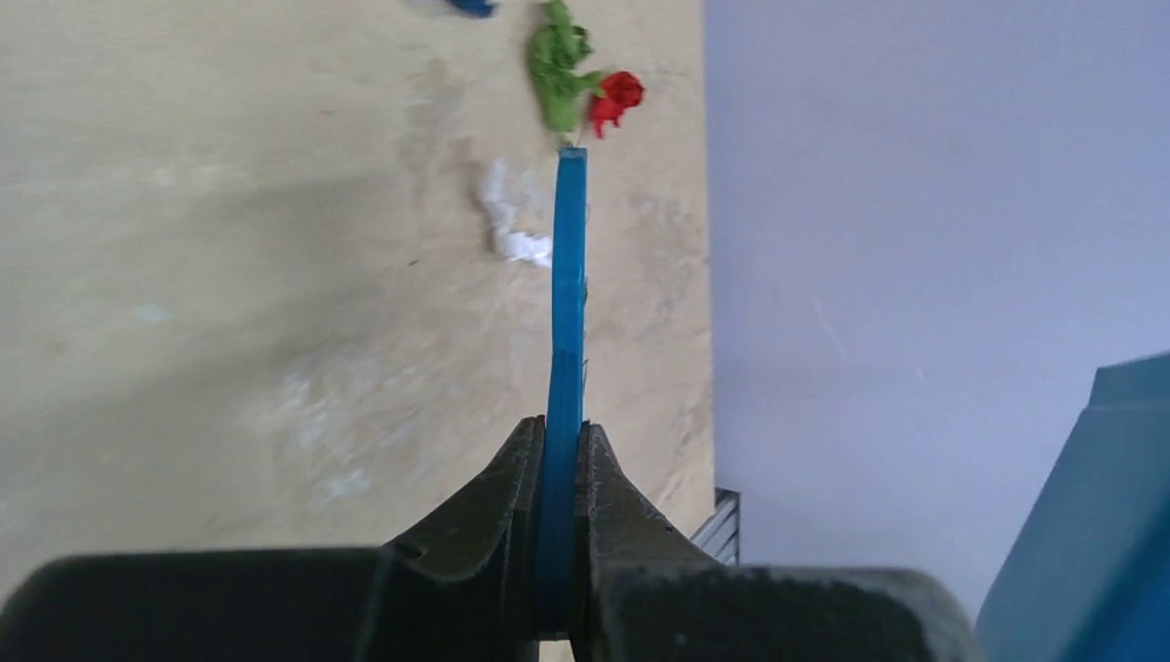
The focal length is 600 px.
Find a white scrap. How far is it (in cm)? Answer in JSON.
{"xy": [522, 247], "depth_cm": 34.5}
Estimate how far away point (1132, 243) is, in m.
0.379
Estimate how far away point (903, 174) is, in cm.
44.4
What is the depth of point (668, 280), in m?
0.484
